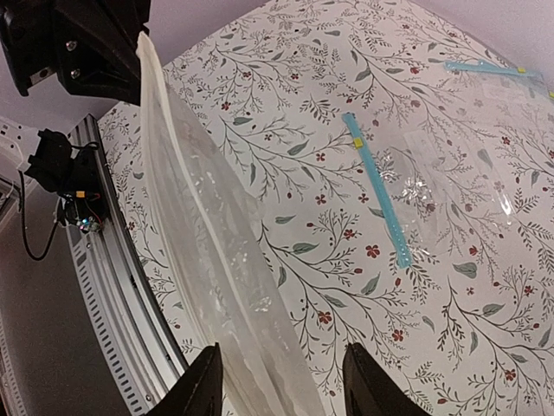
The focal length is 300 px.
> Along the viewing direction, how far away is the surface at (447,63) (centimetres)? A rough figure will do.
It's about 40 cm away.
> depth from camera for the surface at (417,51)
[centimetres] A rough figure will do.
43 cm, roughly.
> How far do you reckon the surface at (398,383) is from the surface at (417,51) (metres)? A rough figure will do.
Just about 0.51 m.
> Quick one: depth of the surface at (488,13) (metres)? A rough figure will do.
It's roughly 0.36 m from the lens.
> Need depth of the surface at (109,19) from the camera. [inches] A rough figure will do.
Roughly 4 in from the viewpoint.
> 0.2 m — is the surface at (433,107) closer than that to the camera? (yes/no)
no
